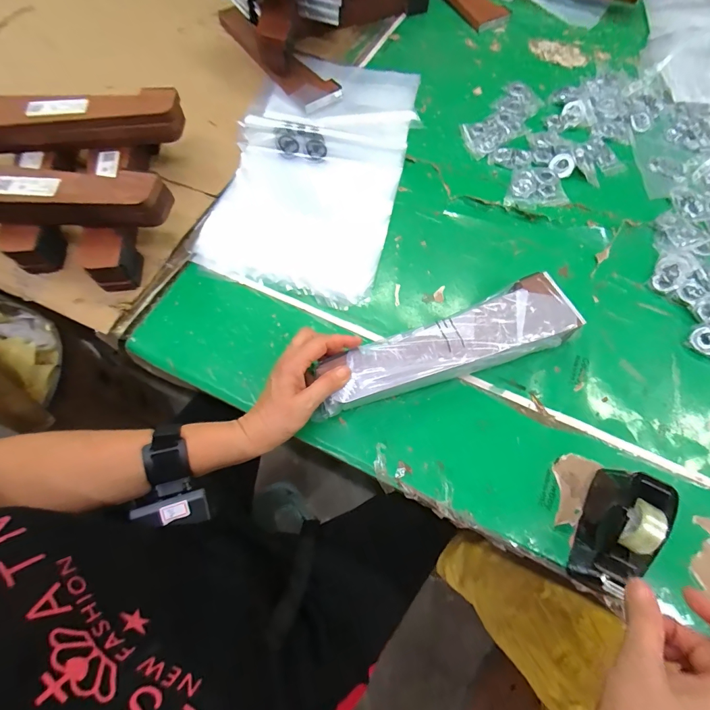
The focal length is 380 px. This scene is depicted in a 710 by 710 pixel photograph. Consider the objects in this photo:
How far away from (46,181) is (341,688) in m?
0.690

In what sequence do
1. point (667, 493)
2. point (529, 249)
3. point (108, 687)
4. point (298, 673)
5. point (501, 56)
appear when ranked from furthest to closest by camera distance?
point (501, 56) > point (529, 249) > point (298, 673) > point (667, 493) > point (108, 687)

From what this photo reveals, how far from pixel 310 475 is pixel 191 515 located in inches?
27.72

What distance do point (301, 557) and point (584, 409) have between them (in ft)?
1.262

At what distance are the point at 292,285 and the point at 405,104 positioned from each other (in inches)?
15.89

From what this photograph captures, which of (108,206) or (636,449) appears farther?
(108,206)

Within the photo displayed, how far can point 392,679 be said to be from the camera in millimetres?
831

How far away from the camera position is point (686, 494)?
39.5cm

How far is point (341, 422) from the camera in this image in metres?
0.442

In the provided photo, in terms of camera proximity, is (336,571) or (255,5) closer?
(336,571)

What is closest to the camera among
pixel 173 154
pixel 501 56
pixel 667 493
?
pixel 667 493

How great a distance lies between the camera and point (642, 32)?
2.338ft

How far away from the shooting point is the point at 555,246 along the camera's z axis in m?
0.523

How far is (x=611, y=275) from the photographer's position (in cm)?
50.2

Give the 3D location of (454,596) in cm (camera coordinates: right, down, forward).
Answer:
(23.5, 56.9, 88.6)

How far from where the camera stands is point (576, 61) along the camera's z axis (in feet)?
2.286

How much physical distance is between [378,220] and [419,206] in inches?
2.76

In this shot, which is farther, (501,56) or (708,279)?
(501,56)

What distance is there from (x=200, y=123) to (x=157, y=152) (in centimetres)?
9.2

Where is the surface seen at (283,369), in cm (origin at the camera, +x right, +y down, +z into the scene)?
(-7.4, 1.5, 38.9)

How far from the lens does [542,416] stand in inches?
17.23

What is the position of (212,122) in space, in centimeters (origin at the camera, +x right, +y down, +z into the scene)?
(-24.4, -39.8, 64.3)

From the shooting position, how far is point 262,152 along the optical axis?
1.997 ft
